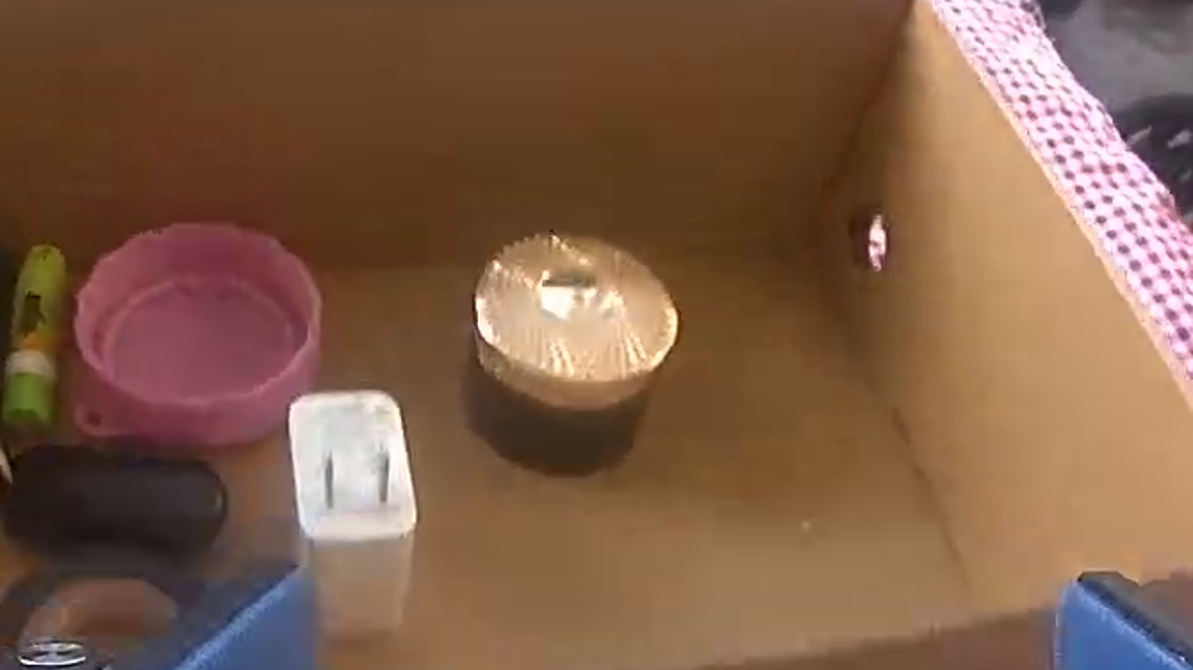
Suppose the image were accidentally flipped left-to-right. On which side of centre would the green tube then be, left or right?
A. right
B. left
A
Cropping slivers off the image's lower edge, which object is lost sooner, the white charger or the pink lid at [197, 328]?
A. the pink lid
B. the white charger
B
If the photo is revealed on screen with an upward wipe, which of the green tube or the white charger shows up first?
A. the white charger
B. the green tube
A
Suppose a coordinate system puts the white charger at a higher x than the green tube. Toward which image side, left or right, does x increase?
A. left
B. right
B
Panning which way, left or right, would bring the white charger through the centre of the view before it exits?
A. left
B. right
A
